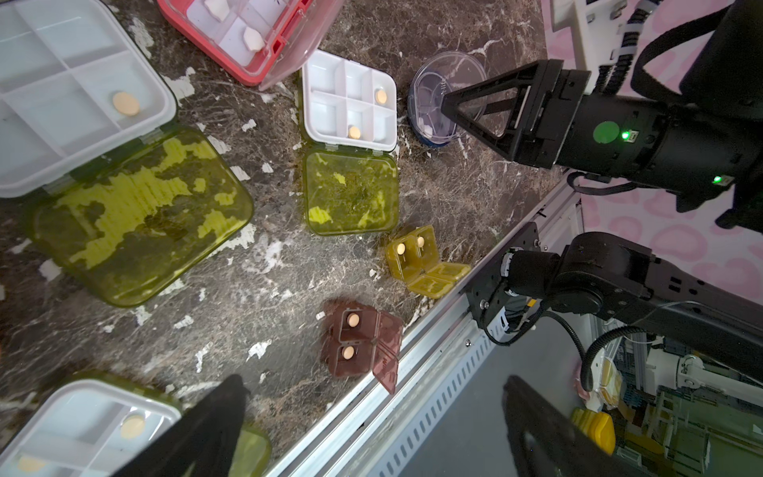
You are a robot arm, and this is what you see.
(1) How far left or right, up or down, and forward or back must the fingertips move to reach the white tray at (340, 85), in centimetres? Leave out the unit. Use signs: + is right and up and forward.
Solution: [-2.6, +9.4, +18.9]
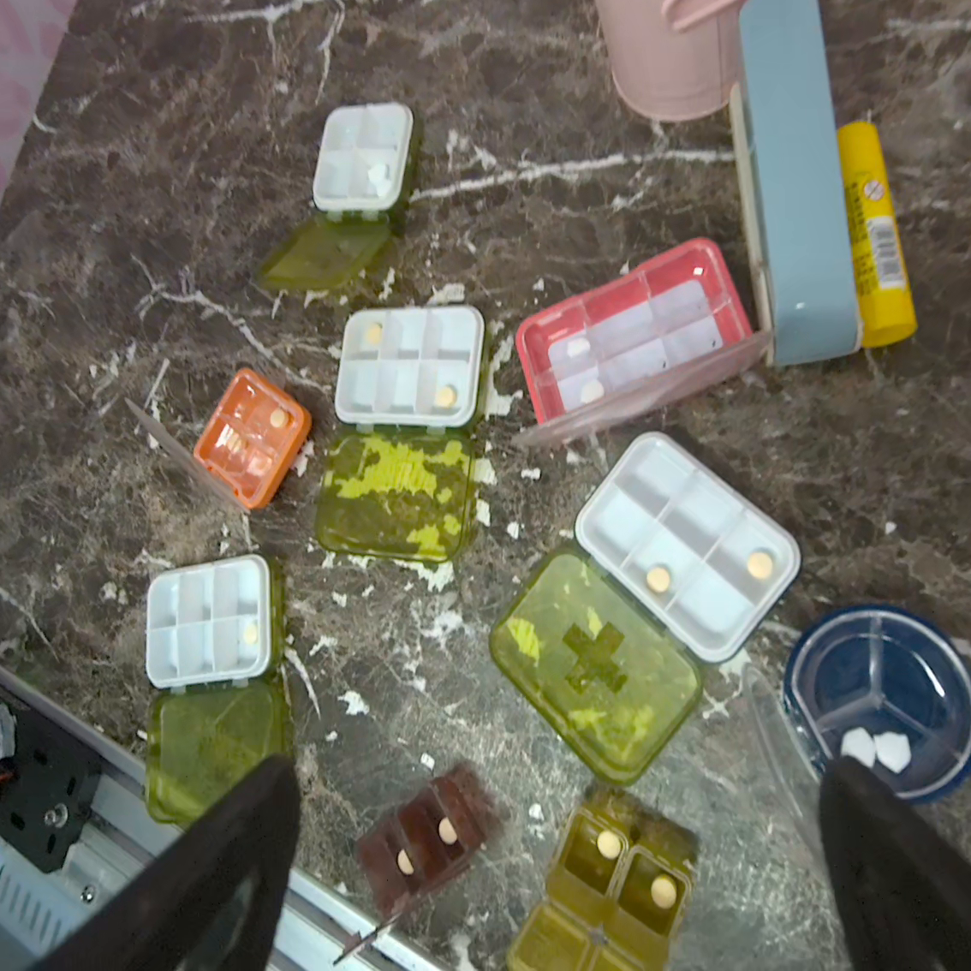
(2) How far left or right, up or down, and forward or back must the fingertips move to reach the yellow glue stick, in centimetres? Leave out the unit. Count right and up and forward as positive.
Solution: [+14.4, +5.1, +21.0]
